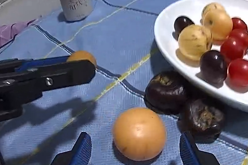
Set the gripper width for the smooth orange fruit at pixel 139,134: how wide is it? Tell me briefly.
My estimate is 4.0 centimeters.
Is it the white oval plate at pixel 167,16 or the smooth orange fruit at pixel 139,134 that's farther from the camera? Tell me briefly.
Farther: the white oval plate
